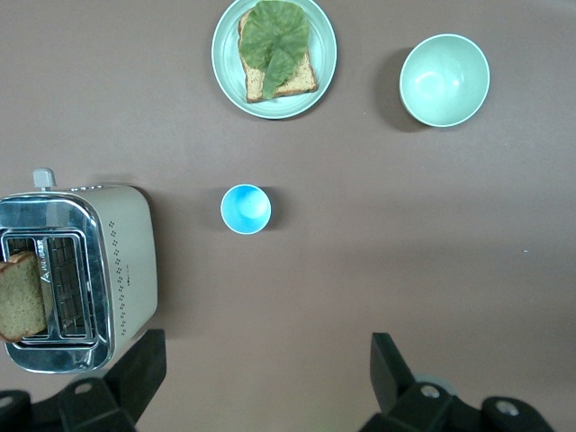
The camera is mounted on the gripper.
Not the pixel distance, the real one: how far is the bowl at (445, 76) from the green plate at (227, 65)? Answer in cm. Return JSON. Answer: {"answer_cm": 35.4}
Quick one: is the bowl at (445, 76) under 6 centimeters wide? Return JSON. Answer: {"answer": false}
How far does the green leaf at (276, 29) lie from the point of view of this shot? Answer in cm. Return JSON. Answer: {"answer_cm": 54.1}
